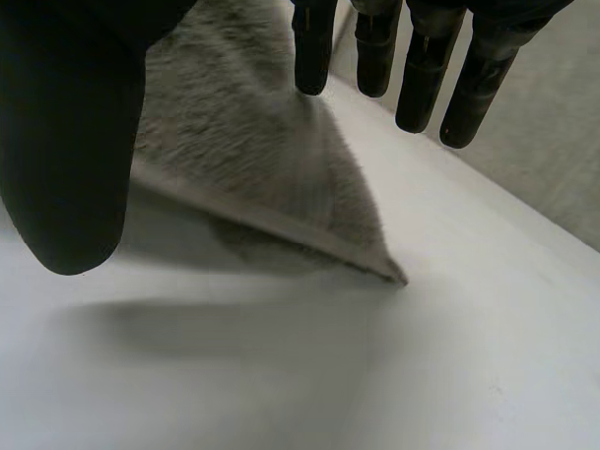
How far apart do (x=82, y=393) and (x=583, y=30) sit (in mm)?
671

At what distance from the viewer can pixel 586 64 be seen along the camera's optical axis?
0.508 m

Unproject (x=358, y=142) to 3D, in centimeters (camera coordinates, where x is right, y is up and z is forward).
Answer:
(6.7, 9.6, 44.9)

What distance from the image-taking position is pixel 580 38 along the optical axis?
0.515 m

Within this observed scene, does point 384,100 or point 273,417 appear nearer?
point 273,417

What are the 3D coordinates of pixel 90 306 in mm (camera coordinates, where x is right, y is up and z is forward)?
(-71, -28, 130)

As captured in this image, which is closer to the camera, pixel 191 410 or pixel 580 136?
pixel 191 410

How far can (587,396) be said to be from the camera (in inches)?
7.65

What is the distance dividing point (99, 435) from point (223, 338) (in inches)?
1.89

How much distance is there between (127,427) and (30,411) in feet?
0.080

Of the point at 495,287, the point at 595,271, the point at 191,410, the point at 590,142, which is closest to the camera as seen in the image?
the point at 191,410

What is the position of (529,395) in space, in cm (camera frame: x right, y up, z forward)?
(10.5, -7.8, 17.5)

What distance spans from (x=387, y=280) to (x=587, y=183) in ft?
1.481

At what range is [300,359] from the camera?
141 mm

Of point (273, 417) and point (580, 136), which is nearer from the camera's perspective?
point (273, 417)

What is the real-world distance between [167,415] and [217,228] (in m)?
0.098

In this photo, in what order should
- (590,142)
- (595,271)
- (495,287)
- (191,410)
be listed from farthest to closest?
(590,142), (595,271), (495,287), (191,410)

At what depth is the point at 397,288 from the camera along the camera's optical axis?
0.208 metres

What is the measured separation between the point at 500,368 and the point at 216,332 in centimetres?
13.7

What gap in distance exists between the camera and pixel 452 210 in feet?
1.225

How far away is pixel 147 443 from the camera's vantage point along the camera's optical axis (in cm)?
10.0

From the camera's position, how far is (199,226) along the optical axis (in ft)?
0.616

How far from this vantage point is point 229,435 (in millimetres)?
109
